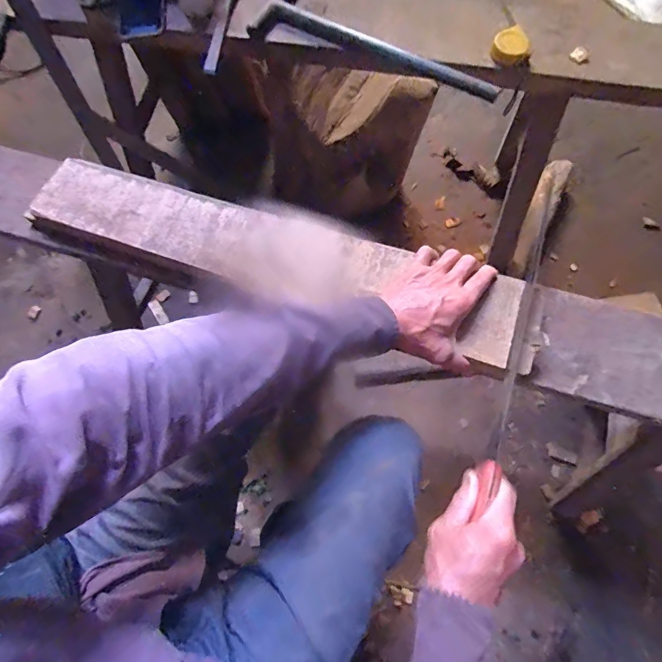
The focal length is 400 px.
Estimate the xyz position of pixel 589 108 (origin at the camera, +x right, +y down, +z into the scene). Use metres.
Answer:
(0.729, -0.628, 1.127)

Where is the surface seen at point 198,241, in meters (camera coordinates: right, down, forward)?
(-0.167, -0.114, 0.505)

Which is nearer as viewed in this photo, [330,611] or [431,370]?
[330,611]

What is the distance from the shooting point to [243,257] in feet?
1.676

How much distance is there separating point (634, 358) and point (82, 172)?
75.2cm

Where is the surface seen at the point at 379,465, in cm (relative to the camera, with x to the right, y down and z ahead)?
(5.4, 14.8, 44.0)

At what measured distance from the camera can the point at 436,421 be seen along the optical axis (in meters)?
0.917

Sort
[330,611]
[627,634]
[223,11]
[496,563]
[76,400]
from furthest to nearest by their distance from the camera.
[627,634]
[223,11]
[330,611]
[496,563]
[76,400]

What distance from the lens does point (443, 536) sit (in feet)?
1.215

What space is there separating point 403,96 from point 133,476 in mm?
812

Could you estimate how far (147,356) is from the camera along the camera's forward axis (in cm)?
28.3

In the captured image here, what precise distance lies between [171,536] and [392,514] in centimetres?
24.6

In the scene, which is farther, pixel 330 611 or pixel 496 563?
pixel 330 611

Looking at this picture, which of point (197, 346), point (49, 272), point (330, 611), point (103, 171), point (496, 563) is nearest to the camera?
point (197, 346)

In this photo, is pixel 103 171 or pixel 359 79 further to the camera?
pixel 359 79

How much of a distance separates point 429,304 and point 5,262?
1187mm

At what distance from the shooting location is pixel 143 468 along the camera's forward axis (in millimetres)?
281

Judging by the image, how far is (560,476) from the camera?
86.3 cm

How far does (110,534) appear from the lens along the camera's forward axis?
42.7 cm

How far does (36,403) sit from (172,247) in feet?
1.031

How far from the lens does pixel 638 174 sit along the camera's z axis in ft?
3.881

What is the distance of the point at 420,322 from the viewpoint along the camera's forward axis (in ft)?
1.383

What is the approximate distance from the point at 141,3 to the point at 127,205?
0.497 m
